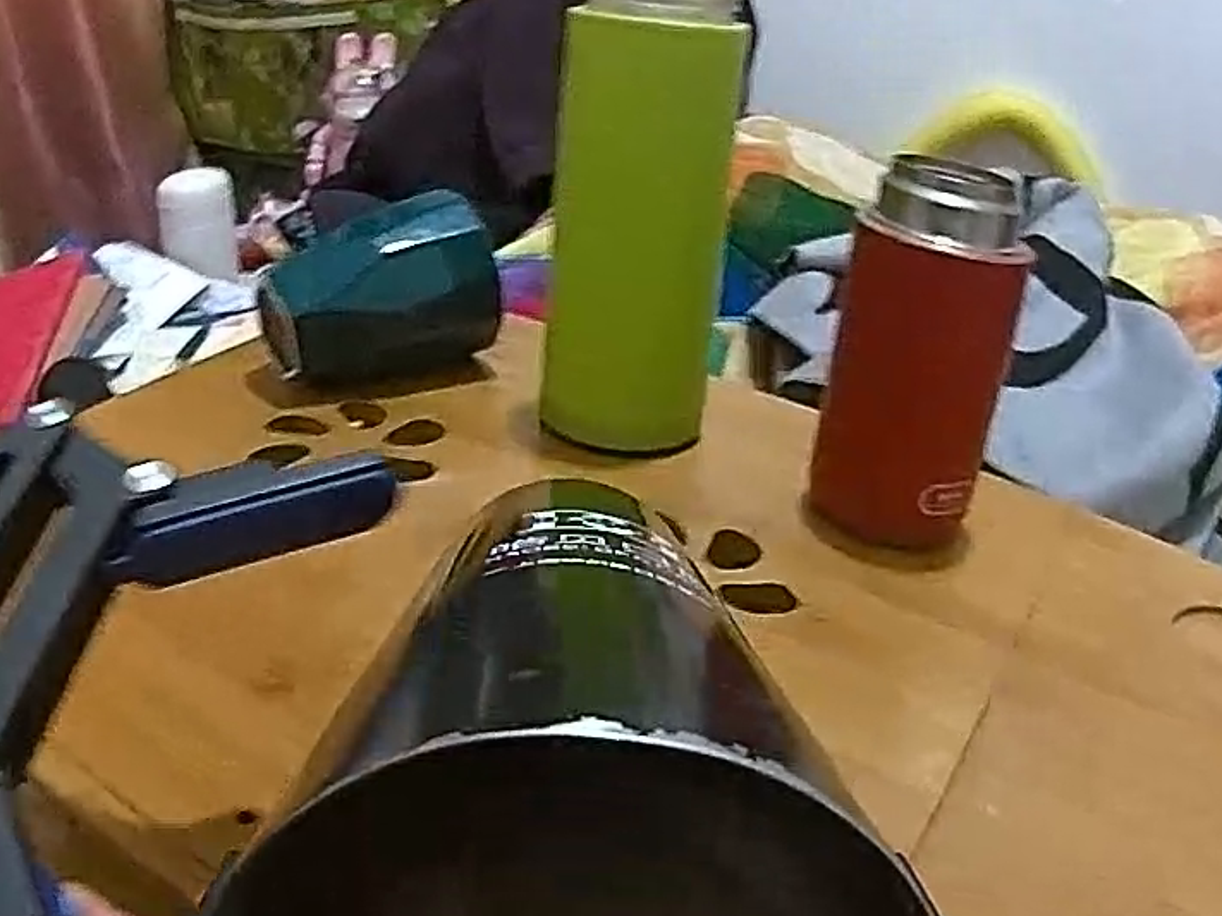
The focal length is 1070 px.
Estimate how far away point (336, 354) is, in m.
0.409
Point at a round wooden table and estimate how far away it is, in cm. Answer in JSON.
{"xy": [1147, 846], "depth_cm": 24.6}
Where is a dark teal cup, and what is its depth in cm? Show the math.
Pixel: (391, 305)
Edges: (261, 327), (496, 266)
Span in the image = sqrt((496 - 261)**2 + (327 - 266)**2) = 243 px
Physical span ~ 9.7 cm
Depth = focal length * physical span / span in the image = 1070 * 9.7 / 243 = 42.7 cm
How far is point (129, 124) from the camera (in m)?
1.760
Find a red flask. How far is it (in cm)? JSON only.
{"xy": [915, 348], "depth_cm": 31.4}
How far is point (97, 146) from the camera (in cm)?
170.7
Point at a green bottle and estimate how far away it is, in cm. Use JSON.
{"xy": [640, 227], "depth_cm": 34.9}
